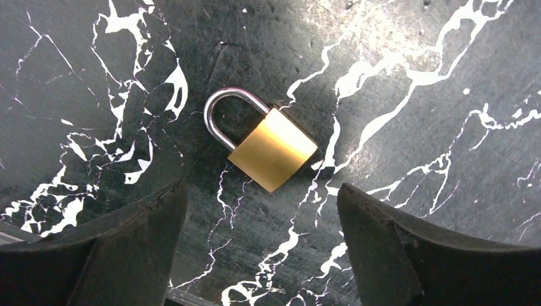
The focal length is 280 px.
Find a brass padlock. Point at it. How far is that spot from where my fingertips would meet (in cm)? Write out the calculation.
Where the fingertips would meet: pixel (261, 188), depth: about 14.9 cm
Brass padlock: pixel (277, 148), depth: about 13.8 cm
Forward = object depth - fingertip depth = 13.8 - 14.9 = -1.1 cm
Right of the fingertips: about 0.8 cm
Down from the fingertips: about -2.1 cm
Straight-line distance = sqrt(forward^2 + right^2 + down^2) = sqrt((-1.1)^2 + 0.8^2 + (-2.1)^2) = 2.5 cm
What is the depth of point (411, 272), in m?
0.075
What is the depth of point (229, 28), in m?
0.128
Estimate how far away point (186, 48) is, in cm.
13.2
